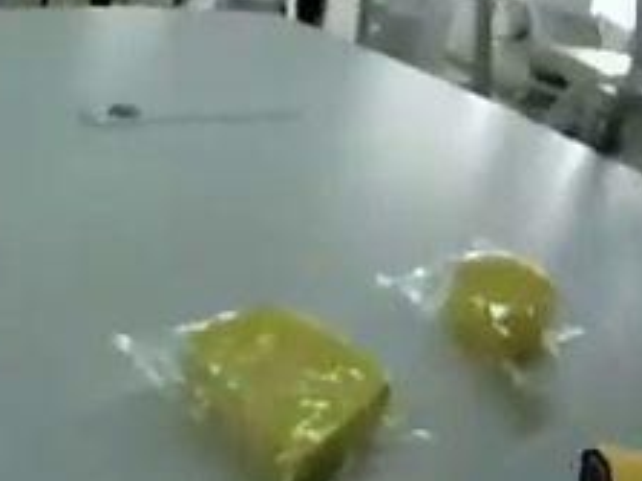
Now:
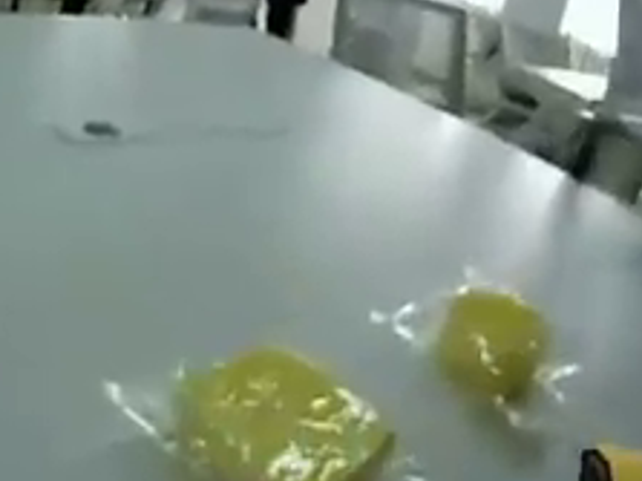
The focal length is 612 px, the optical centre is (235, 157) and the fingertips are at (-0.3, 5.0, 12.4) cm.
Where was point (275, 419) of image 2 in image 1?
[275, 370]
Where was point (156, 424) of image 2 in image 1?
[164, 375]
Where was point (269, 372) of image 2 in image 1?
[268, 328]
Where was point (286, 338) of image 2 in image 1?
[290, 298]
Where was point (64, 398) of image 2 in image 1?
[79, 354]
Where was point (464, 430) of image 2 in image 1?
[470, 393]
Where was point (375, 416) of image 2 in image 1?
[369, 365]
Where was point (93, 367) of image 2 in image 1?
[107, 326]
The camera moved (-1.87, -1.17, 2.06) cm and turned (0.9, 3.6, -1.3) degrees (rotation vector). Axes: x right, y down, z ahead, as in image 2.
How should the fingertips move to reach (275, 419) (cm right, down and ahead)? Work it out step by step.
Same point in image 1: (275, 370)
Lens distortion: large, but it has little effect on this depth
Corrected for the turn = (275, 370) rotated by (-0.9, -3.6, 1.3) degrees = (232, 381)
Disparity in x = 232 − 275 = -43 px
Pixels from centre = 232 − 235 = -3 px
Depth = (focal length × move right − pixels from centre × move ahead) ÷ disparity = (612 × (-1.87) − (-3) × 2.06) ÷ (-43) = (-1144.44 − (-6.18)) ÷ (-43) = -1138.26 ÷ (-43) = 26.5 cm
Right of the camera ≈ 1.9 cm
Down from the camera ≈ 12.2 cm
From the fingertips = (right, down, depth) − fingertips = (1.9, 12.2, 26.5) − (-0.3, 5.0, 12.4) = (2.2, 7.2, 14.1) cm
Is that point where the fingertips would close? no
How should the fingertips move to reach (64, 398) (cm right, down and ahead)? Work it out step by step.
Same point in image 1: (79, 354)
Lens distortion: too large to triangulate
Depth by eye ≈ 28.4 cm
Right of the camera ≈ -8.6 cm
Down from the camera ≈ 12.2 cm
From the fingertips = (right, down, depth) − fingertips = (-8.6, 12.2, 28.4) − (-0.3, 5.0, 12.4) = (-8.3, 7.2, 16.0) cm
Is that point where the fingertips would close? no
